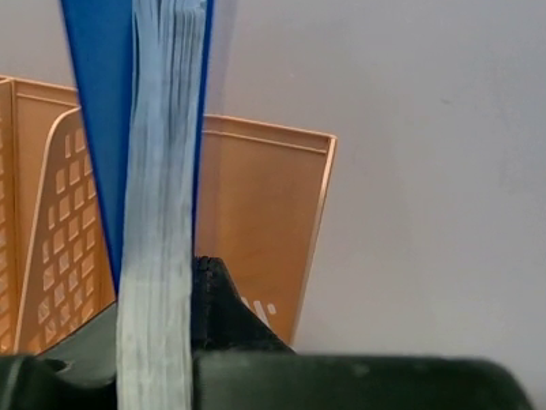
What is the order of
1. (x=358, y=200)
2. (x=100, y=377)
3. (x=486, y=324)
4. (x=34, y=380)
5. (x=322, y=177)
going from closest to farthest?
(x=34, y=380), (x=100, y=377), (x=322, y=177), (x=358, y=200), (x=486, y=324)

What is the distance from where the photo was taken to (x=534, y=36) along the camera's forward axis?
1.444 ft

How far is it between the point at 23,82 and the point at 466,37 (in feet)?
1.125

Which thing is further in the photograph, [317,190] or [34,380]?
[317,190]

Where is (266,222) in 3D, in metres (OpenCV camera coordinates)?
(-0.005, 0.012, 0.367)

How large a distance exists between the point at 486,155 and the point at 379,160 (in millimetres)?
88

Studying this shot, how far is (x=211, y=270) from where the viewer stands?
128mm

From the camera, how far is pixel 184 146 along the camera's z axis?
3.10 inches

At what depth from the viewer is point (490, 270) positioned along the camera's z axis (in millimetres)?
513

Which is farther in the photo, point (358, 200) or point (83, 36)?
point (358, 200)

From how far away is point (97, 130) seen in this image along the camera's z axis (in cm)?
7.4

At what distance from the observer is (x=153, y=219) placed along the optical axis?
7.8 centimetres

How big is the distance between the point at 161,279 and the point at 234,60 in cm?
40.7

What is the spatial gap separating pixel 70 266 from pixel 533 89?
1.264 ft

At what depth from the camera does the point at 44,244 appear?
0.316m

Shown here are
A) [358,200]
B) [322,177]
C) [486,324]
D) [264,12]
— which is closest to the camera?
[322,177]

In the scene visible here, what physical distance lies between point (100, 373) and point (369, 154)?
43.3 cm

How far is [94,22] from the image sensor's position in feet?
0.241

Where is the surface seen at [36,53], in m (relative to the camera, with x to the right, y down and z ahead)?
(-0.216, -0.139, 0.467)

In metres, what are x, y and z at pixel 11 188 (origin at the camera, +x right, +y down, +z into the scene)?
(-0.200, -0.013, 0.388)

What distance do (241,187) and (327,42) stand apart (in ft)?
0.536

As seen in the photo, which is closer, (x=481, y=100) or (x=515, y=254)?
(x=481, y=100)

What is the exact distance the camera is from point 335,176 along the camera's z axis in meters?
0.491
